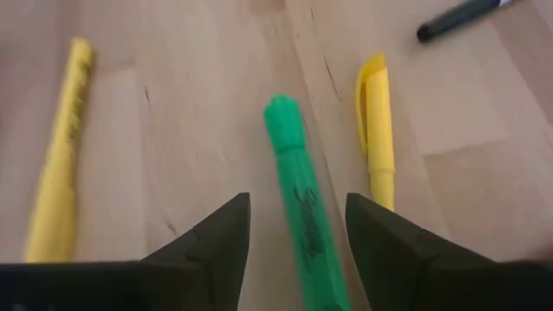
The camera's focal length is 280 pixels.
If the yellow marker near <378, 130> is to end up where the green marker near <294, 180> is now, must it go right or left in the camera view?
left
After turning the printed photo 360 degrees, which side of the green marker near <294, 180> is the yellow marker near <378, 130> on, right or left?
right
